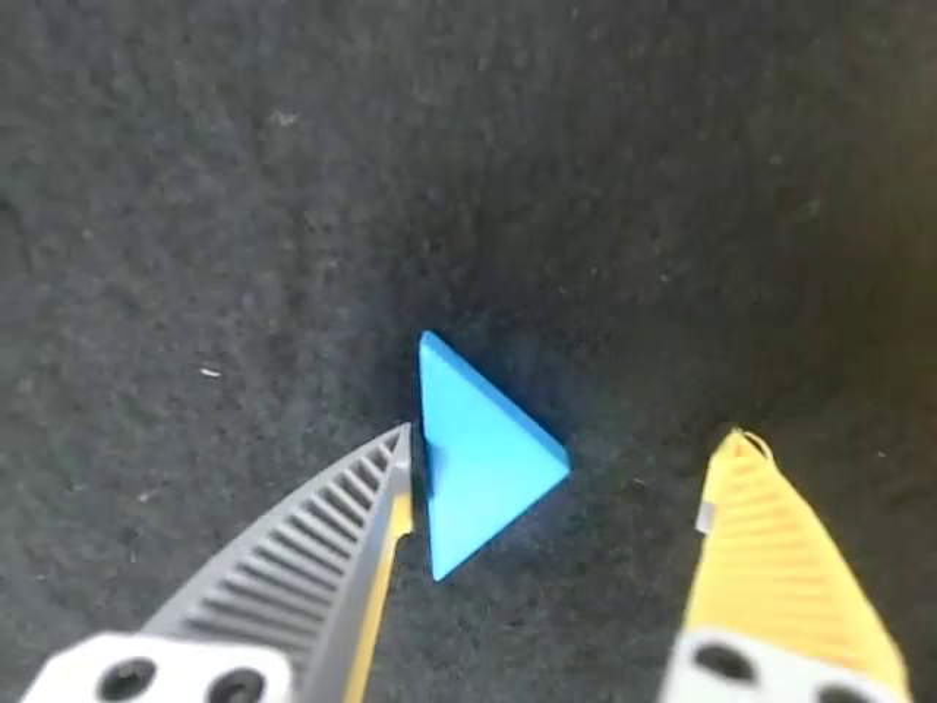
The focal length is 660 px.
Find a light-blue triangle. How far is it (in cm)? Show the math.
Position in the image: (478, 462)
Opposite edges: (428, 456), (563, 448)
Span in the image = √((563 - 428)² + (456 - 448)²) = 135 px
Physical span ≈ 2.3 cm
Depth = focal length · physical span / span in the image = 660 · 2.3 / 135 = 11.2 cm
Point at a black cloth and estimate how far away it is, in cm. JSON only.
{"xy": [220, 176], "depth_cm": 10.0}
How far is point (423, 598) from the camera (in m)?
0.131
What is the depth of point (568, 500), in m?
0.122
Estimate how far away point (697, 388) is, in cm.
11.3
